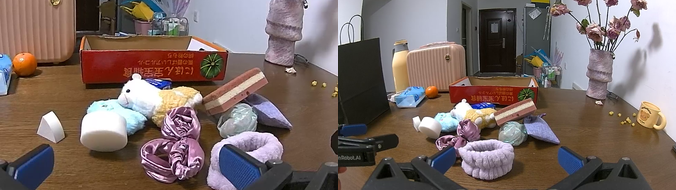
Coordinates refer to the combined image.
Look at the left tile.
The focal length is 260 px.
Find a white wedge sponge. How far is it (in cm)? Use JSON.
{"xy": [49, 126], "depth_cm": 34.8}
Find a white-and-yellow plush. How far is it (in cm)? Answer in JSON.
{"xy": [156, 95], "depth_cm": 39.3}
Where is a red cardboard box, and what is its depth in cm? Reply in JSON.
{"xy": [151, 62], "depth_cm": 53.9}
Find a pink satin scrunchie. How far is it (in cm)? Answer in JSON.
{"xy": [174, 150], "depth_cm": 29.3}
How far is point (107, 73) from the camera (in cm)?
53.3
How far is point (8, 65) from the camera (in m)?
0.533
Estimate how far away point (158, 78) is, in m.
0.555
